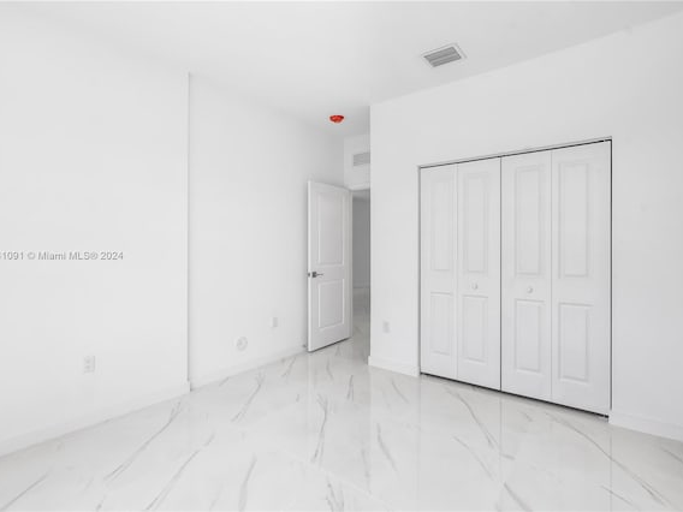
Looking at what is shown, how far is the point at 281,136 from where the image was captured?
419 cm

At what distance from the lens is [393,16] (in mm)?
2424

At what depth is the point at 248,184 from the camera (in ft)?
12.6

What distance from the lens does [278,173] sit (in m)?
4.16

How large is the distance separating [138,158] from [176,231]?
0.64 m

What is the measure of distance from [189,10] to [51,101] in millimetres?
1115

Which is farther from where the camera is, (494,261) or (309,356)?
(309,356)

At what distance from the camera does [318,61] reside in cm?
302

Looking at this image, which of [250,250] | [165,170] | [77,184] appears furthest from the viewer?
[250,250]

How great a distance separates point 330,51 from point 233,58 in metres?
0.81

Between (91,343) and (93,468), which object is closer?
(93,468)

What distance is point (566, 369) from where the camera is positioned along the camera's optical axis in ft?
9.07

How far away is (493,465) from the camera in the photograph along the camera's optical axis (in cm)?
206

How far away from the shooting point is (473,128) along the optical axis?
3203 mm

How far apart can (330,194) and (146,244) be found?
229 centimetres

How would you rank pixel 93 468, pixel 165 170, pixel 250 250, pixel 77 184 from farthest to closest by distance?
1. pixel 250 250
2. pixel 165 170
3. pixel 77 184
4. pixel 93 468

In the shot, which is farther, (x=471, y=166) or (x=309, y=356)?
(x=309, y=356)

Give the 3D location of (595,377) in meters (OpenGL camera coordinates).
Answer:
(1.90, -0.91, -2.63)

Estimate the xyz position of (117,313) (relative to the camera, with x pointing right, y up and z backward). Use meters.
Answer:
(-1.70, -0.43, -2.81)

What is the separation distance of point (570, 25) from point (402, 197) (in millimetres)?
1846

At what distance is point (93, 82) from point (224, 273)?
6.01 feet

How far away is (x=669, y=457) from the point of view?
2.11 m

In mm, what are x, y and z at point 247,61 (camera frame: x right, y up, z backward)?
(-785, 1623, -3050)
